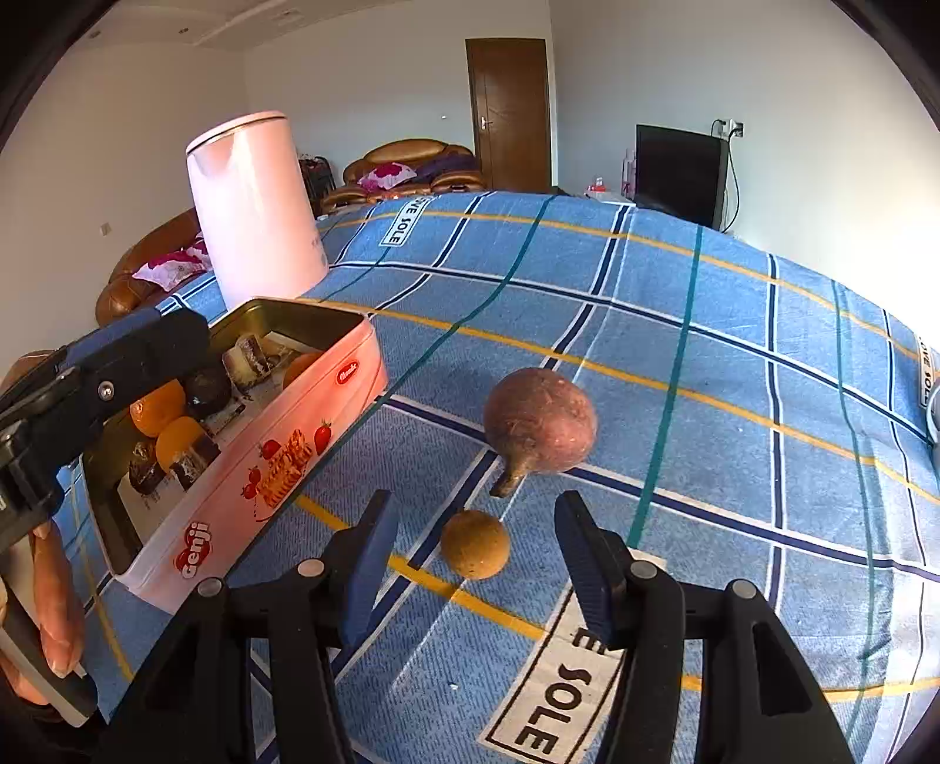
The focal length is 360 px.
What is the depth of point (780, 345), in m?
0.209
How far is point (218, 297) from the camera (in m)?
0.374
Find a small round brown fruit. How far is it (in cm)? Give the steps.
Pixel: (474, 544)
Opposite edges: (439, 542), (511, 548)
Size in the image = sqrt((511 - 439)^2 + (548 - 542)^2) = 72 px
True size: about 2.7 cm
Distance = focal length * true size / size in the image = 360 * 2.7 / 72 = 13.5 cm
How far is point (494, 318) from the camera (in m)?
0.270
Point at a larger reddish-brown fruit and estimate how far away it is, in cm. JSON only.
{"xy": [539, 428], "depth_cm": 14.2}
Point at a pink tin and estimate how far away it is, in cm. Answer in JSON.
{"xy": [259, 465], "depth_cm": 14.6}
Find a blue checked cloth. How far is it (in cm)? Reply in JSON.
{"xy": [735, 329], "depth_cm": 22.6}
